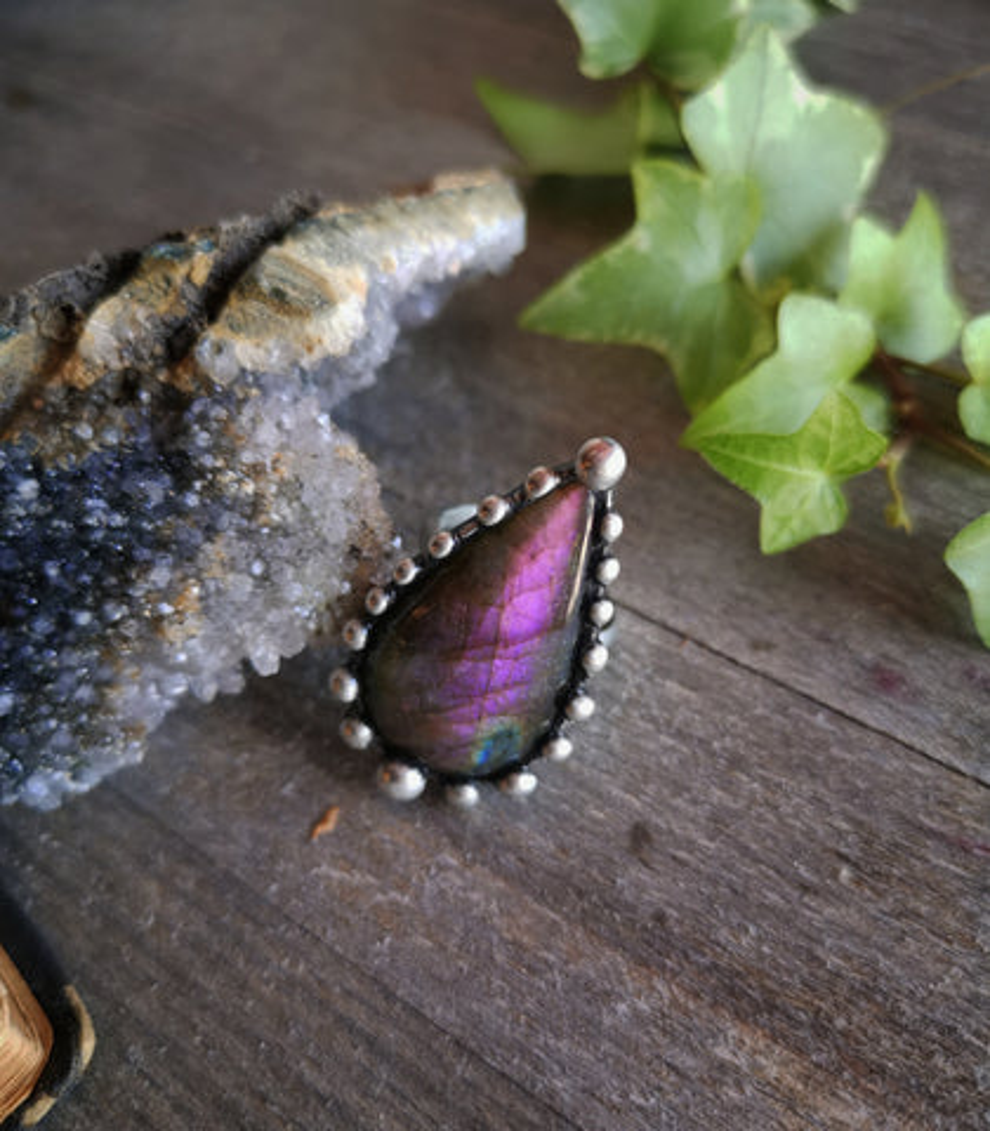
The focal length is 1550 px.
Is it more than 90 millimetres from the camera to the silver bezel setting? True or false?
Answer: true
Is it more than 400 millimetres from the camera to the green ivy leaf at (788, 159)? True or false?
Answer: false
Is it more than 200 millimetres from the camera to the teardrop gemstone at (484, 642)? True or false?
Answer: false
